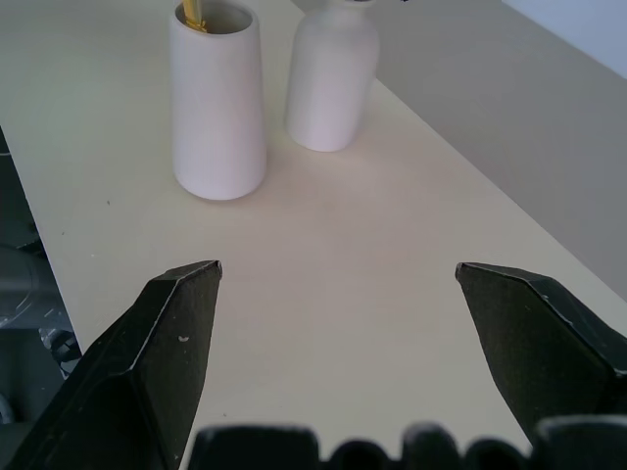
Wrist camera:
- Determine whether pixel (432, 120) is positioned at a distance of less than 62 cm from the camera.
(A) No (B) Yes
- B
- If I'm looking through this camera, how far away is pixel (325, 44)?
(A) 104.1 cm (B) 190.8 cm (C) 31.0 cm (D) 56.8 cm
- C
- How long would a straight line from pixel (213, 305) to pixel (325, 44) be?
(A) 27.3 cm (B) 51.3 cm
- A
